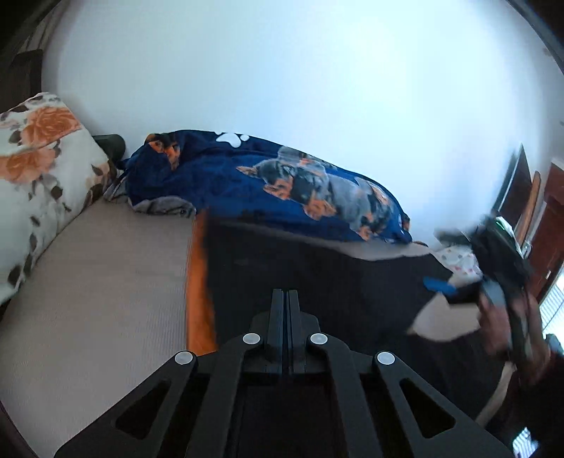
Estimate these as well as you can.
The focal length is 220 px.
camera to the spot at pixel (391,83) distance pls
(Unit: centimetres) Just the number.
47.4

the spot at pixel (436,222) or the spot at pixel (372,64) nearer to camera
spot at pixel (372,64)

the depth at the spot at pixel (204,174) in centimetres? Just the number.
37.9

